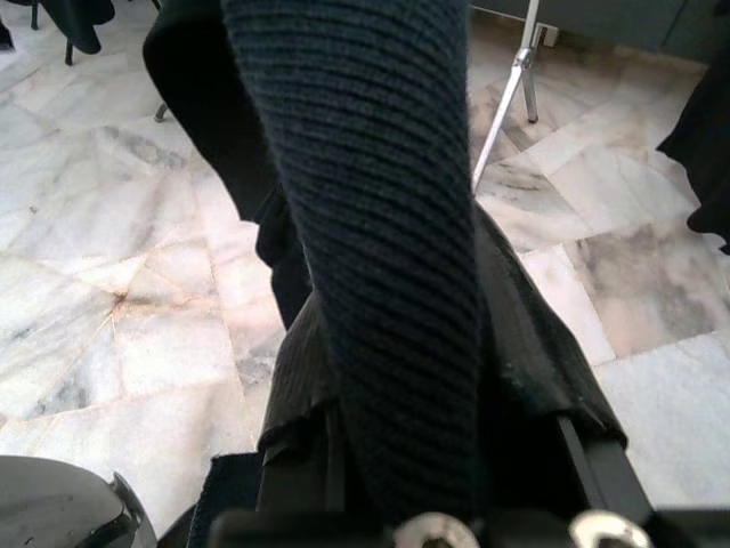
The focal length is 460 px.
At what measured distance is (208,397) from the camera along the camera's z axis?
33.73 inches

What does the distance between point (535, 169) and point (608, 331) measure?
500 millimetres

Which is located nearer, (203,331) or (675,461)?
(675,461)

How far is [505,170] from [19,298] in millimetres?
1202

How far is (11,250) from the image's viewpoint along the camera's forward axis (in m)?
1.093

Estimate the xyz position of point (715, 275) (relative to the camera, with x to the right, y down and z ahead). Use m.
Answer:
(0.760, 0.013, 0.981)

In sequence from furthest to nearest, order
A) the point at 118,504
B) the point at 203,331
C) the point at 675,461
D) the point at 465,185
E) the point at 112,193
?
the point at 112,193 > the point at 203,331 > the point at 675,461 > the point at 118,504 > the point at 465,185

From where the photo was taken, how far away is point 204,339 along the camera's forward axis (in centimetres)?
93.1

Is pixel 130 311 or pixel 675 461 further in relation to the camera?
pixel 130 311

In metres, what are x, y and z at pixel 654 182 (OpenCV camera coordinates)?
(0.748, -0.225, 1.171)

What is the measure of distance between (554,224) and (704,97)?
38.1 cm

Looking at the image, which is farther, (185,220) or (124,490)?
(185,220)

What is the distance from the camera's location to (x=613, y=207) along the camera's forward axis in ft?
3.679

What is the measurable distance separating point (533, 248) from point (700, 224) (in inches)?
14.81

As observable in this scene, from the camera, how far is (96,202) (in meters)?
1.183

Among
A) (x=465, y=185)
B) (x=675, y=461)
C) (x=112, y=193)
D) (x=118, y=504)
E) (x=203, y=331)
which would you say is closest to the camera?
(x=465, y=185)

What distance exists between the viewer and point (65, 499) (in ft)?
1.176

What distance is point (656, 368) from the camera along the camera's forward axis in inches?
33.79

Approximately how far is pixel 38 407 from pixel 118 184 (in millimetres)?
609

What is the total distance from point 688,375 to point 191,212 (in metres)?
1.133

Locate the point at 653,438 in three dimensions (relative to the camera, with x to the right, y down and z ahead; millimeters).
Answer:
(498, 292, 783)

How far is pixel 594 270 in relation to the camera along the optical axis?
1002mm

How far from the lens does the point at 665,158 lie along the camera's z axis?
122.9 cm
